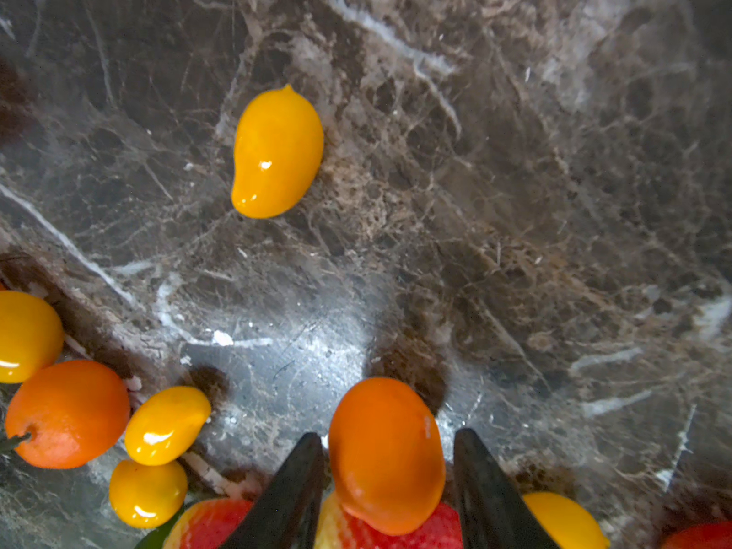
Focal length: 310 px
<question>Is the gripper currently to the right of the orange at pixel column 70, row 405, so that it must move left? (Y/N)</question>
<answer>Y</answer>
